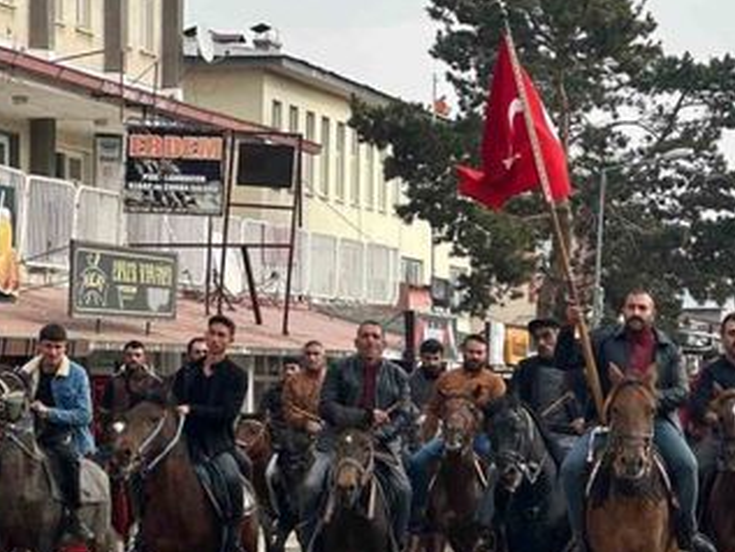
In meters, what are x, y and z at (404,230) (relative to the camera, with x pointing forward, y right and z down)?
(73.74, 0.99, -1.21)

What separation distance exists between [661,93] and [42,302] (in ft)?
132

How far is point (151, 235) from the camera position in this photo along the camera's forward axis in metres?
40.3

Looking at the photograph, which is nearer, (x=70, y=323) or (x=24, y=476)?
(x=24, y=476)

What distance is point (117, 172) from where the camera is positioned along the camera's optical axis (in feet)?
144

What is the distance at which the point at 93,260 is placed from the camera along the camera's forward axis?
31564 millimetres

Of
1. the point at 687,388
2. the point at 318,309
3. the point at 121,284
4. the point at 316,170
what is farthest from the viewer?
the point at 316,170

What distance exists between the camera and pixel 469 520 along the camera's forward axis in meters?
21.8

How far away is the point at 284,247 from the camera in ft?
136

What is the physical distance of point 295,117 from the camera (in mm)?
64107

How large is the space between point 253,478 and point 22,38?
1736 cm

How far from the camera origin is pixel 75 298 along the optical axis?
102 ft

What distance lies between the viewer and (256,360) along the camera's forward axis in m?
46.7

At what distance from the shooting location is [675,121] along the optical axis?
72.2 meters

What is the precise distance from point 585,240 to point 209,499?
55.1m

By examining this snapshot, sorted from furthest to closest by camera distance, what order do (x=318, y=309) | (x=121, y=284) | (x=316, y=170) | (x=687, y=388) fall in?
(x=316, y=170), (x=318, y=309), (x=121, y=284), (x=687, y=388)

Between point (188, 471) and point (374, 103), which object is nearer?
point (188, 471)

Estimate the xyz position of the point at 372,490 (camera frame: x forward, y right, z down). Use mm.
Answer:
(18205, 31, 1411)

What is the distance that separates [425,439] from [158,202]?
52.7 feet

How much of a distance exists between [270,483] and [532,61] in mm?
45457

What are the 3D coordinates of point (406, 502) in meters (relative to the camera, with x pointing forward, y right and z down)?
(18.89, 0.27, 1.54)

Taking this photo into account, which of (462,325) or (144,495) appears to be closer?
(144,495)

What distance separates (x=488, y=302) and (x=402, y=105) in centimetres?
637
